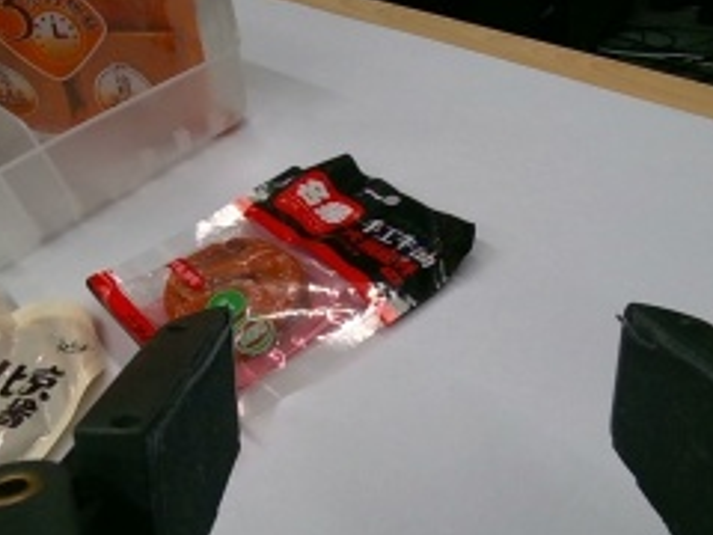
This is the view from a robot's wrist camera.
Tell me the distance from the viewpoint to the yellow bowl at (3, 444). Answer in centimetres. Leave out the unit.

not in this picture

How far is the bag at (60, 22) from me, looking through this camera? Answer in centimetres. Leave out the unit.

37.8

